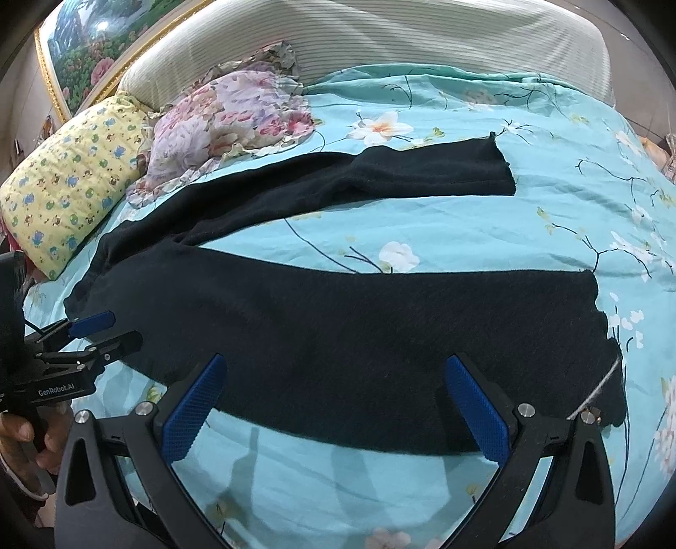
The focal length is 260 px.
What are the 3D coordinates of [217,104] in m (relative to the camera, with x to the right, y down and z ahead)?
(-0.245, -0.359, 0.410)

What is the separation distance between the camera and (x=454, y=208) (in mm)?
214

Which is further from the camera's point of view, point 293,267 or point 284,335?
point 293,267

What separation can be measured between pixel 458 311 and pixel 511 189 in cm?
15.5

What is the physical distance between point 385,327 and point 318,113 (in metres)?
0.458

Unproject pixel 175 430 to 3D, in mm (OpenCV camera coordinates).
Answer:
(-51, 48, 60)

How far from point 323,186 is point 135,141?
2.035 feet

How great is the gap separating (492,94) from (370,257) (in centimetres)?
46.1

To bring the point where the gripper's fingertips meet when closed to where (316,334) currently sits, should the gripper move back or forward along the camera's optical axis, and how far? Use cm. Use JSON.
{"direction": "forward", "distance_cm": 4.4}

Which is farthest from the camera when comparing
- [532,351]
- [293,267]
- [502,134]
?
[502,134]

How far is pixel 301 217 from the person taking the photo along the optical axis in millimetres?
270

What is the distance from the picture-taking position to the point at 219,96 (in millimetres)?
408

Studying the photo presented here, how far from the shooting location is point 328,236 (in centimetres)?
23.9

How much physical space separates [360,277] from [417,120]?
0.330 meters

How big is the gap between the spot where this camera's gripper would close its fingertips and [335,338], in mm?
39

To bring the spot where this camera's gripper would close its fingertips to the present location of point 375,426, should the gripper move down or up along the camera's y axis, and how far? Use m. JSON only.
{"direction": "down", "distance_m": 0.046}

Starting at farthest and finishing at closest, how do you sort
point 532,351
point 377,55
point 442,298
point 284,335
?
1. point 377,55
2. point 284,335
3. point 442,298
4. point 532,351

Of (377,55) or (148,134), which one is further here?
(148,134)

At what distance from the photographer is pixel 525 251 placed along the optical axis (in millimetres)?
161

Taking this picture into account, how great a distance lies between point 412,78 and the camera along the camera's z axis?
37.8 centimetres

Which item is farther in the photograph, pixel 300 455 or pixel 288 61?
pixel 288 61

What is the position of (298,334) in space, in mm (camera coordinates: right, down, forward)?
(-26, 39, 178)

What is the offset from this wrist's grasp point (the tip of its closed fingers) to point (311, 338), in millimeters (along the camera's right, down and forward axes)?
(-17, 5, 44)

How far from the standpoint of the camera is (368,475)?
11.0 cm

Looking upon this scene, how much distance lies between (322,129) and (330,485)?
493 millimetres

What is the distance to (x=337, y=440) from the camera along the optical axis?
12.8 cm

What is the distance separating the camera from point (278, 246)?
0.250 metres
